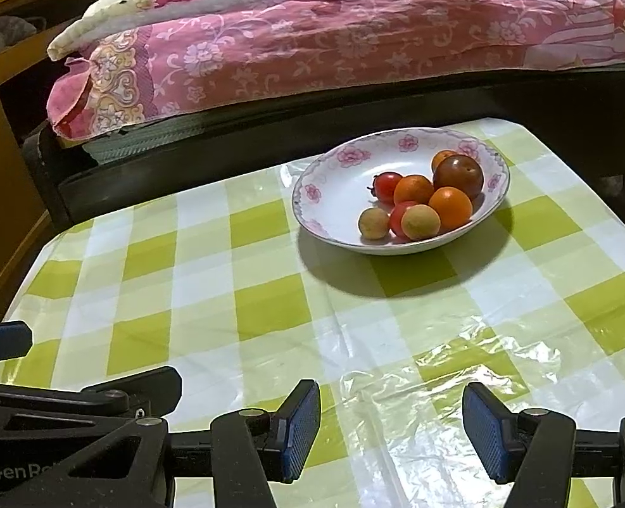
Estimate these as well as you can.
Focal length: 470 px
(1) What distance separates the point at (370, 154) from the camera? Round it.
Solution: 45 cm, roughly.
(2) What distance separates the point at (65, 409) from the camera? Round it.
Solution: 13 cm, roughly.
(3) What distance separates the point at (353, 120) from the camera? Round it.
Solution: 49 cm, roughly.
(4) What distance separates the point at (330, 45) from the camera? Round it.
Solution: 45 cm, roughly.
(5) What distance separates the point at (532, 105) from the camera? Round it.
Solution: 48 cm, roughly.
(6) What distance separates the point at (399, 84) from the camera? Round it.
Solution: 48 cm, roughly.
